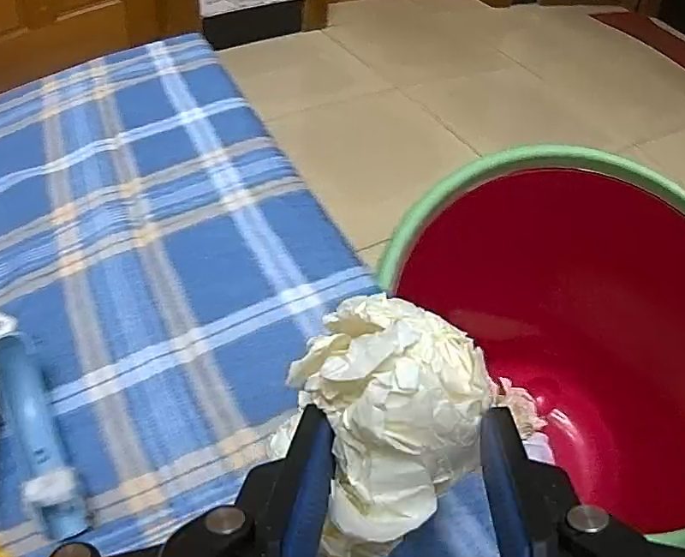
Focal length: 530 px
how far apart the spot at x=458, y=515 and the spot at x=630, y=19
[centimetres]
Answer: ~274.6cm
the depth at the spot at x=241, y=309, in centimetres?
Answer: ~20.4cm
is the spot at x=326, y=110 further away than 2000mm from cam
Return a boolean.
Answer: false
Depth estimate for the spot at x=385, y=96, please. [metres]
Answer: ~1.375m
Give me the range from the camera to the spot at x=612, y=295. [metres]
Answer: ~0.352m
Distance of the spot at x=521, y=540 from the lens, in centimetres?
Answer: ~7.0cm
